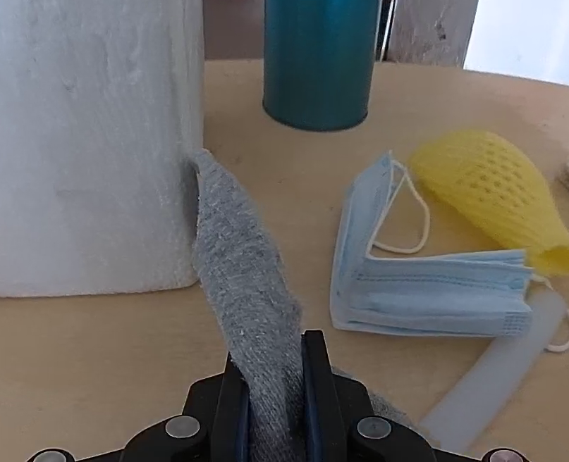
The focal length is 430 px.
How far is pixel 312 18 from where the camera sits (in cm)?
26.2

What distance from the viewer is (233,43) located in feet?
8.03

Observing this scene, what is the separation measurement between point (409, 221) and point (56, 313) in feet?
0.65

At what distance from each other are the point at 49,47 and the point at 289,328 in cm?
11.1

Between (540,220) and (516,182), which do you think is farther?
(516,182)

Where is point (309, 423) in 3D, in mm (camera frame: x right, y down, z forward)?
(5, 40, 84)

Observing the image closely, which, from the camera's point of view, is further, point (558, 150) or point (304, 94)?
point (558, 150)

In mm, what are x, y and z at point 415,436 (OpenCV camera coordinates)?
(26, 40, 75)

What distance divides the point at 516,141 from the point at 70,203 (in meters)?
0.34

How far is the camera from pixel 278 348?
109 mm

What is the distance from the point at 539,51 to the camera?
1.44 m

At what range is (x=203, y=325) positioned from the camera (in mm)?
191

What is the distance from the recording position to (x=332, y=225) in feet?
0.79

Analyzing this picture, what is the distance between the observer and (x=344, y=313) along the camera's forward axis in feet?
0.59

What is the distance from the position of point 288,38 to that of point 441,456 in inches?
10.67

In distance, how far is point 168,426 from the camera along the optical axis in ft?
0.25

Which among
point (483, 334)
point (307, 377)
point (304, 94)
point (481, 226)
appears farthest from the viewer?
point (304, 94)

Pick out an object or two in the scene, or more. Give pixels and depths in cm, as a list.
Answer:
- teal cylindrical canister (323, 31): 26.6 cm
- grey sock (252, 263): 12.1 cm
- white foam block (19, 108): 12.3 cm
